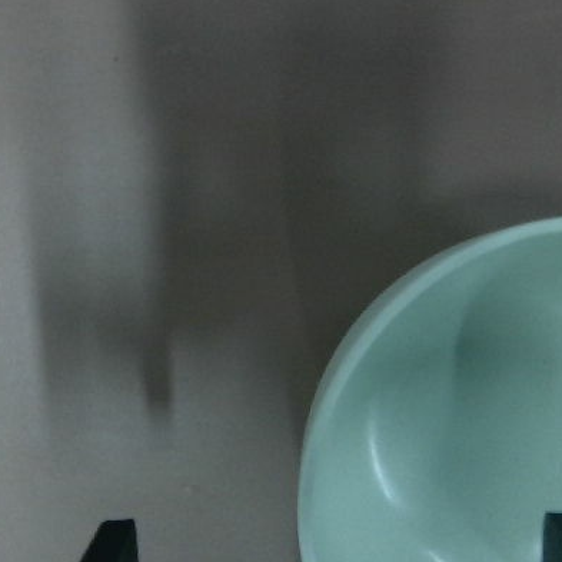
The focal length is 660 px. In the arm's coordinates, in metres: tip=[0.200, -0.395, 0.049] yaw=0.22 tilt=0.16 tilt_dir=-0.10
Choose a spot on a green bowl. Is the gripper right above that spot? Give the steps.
Green bowl: at (548, 368)
Where the gripper would land: (299, 447)
Gap right in the picture ≈ 0.080 m
Gap up in the picture ≈ 0.023 m
Picture right, in the arm's axes = (cos(yaw), sin(yaw)) = (cos(0.22), sin(0.22)) = (0.976, 0.218)
Picture up, in the arm's axes = (-sin(yaw), cos(yaw)) = (-0.218, 0.976)
Move = gap right × picture right + gap up × picture up = 0.080 × (0.976, 0.218) + 0.023 × (-0.218, 0.976) = (0.073, 0.040) m
Target = tip + move = (0.200, -0.395) + (0.073, 0.040) = (0.273, -0.355) m
Distance to move = √(0.073² + 0.040²) = 0.083 m
Lined up (within 0.02 m)? 0.083 ≥ 0.02, so no
